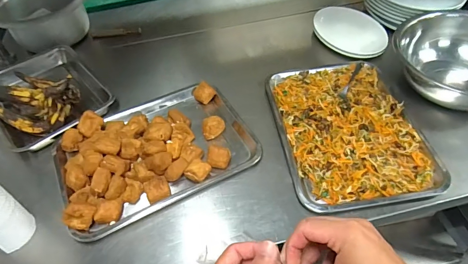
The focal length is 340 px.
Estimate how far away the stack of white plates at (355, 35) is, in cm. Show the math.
Endpoints: (313, 18), (387, 45)
Physical size ≈ 23.9 cm
Apparent size = √((387 - 313)² + (45 - 18)²) = 79 px
Distance = focal length × physical size / apparent size = 340 × 23.9 / 79 = 102.9 cm
